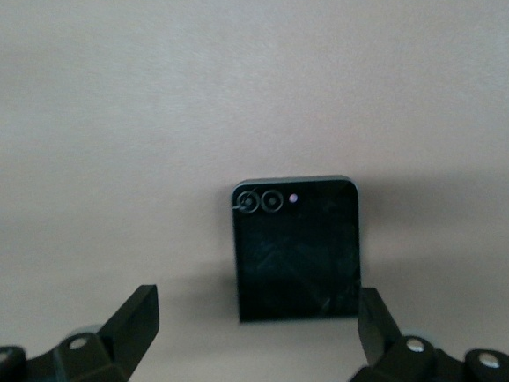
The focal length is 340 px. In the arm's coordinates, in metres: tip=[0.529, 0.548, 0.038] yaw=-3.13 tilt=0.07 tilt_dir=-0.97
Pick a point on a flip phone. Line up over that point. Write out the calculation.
Flip phone: pixel (298, 248)
Where the gripper would land: (267, 271)
Offset right in the image: about 0.018 m
Offset up in the image: about 0.013 m
Image right, in the arm's axes = (cos(yaw), sin(yaw)) = (cos(-3.13), sin(-3.13)) = (-1.000, -0.012)
Image up, in the arm's axes = (-sin(yaw), cos(yaw)) = (0.012, -1.000)
Move = offset right * image right + offset up * image up = 0.018 * (-1.000, -0.012) + 0.013 * (0.012, -1.000) = (-0.018, -0.013) m
Goal = tip + move = (0.529, 0.548) + (-0.018, -0.013) = (0.511, 0.535) m
Length of the move = sqrt((-0.018)^2 + (-0.013)^2) = 0.022 m
Lined up to begin with (within 0.02 m)? 0.022 >= 0.02, so no
